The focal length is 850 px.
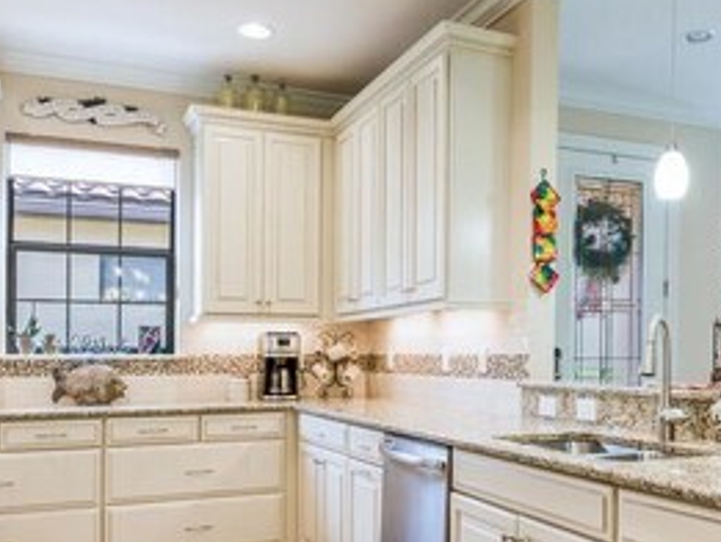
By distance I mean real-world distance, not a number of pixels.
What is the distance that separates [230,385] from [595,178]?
2582mm

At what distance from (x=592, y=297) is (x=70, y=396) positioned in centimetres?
307

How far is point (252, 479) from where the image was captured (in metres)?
4.55

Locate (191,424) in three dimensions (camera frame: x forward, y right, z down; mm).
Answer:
(4489, -861, 820)

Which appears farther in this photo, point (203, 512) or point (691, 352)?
point (691, 352)

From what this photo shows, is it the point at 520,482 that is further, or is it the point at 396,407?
the point at 396,407

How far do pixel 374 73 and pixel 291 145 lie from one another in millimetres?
641

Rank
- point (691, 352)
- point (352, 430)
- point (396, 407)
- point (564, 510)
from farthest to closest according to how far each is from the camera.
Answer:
point (691, 352) > point (396, 407) > point (352, 430) > point (564, 510)

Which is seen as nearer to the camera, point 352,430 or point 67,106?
point 352,430

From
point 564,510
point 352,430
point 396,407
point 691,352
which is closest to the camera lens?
point 564,510

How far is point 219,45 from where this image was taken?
16.1 ft

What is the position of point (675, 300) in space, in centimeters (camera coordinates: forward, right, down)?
(536, 206, 19)

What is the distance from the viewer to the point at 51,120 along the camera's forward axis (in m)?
5.13

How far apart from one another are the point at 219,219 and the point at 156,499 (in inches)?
62.8

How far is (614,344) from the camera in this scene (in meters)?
5.19

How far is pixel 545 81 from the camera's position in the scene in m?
3.76

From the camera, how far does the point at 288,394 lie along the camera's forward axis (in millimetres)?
5067

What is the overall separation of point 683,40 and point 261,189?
245 centimetres

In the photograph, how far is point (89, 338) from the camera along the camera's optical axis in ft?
16.8

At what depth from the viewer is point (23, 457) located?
165 inches

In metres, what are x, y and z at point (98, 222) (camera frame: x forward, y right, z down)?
(5.19, -1.47, -0.23)

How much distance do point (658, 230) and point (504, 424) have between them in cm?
262

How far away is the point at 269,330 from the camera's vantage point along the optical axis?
17.4 ft
